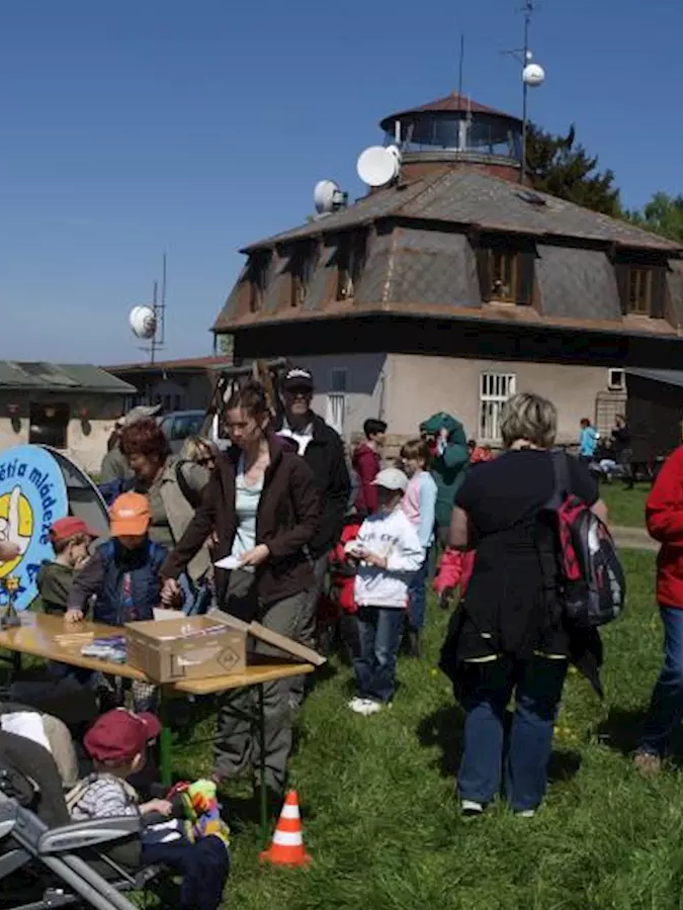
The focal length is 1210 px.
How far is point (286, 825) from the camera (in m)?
5.562
